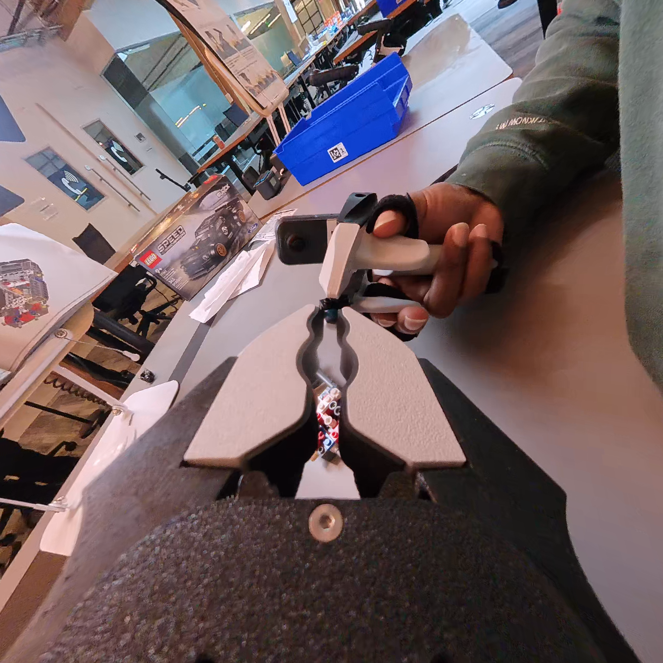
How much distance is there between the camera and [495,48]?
2.572 meters

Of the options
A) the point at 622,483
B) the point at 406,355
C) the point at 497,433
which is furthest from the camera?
the point at 622,483

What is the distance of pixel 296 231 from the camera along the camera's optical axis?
0.852 feet

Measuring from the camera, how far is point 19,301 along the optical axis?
32.0 centimetres

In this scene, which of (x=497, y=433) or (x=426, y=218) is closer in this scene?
(x=497, y=433)

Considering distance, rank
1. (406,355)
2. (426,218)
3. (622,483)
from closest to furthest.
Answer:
(406,355), (622,483), (426,218)

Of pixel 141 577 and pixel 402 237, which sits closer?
pixel 141 577

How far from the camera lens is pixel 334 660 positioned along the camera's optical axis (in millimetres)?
36

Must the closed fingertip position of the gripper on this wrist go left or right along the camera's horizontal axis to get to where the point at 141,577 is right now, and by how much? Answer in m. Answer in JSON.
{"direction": "left", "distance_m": 0.028}

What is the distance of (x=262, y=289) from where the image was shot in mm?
491

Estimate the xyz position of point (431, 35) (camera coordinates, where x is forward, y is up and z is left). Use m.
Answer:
(1.038, 1.106, -0.373)

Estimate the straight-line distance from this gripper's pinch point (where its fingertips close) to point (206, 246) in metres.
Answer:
0.604

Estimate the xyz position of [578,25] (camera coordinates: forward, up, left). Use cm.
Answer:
(21.7, 23.8, -19.3)

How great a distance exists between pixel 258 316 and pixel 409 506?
41.4cm

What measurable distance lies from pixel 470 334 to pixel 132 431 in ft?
1.559

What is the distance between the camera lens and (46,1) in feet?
12.552

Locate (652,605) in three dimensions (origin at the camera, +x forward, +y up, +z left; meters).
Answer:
(0.114, -0.113, -0.132)

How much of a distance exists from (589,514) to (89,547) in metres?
0.199

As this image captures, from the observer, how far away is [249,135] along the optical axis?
9.758 feet

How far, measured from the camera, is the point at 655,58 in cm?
13.5

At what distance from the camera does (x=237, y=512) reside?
50 mm

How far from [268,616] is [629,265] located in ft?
0.787

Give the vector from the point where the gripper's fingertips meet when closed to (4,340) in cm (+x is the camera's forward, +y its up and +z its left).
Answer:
(15.9, -2.0, 35.4)

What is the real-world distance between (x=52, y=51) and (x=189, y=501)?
23.409ft

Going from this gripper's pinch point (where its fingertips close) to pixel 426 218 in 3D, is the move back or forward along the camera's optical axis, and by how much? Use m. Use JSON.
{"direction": "forward", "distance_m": 0.062}

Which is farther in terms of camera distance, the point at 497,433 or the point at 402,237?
the point at 402,237

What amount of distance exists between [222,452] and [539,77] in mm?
360
